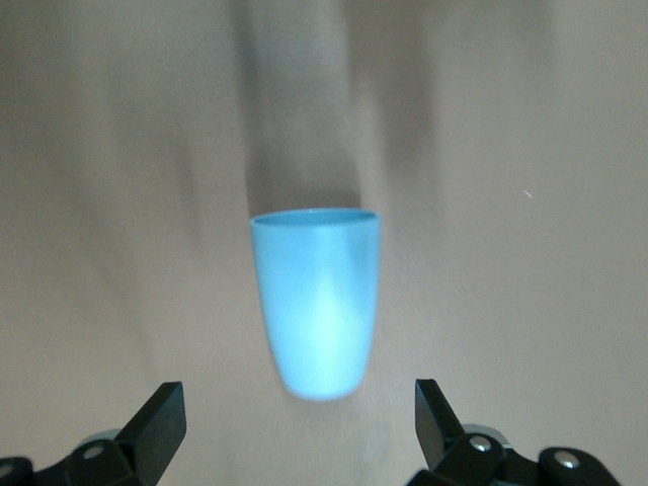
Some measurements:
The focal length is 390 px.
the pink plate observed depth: no pink plate in view
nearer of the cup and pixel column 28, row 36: the cup
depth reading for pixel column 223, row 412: 29.4 cm
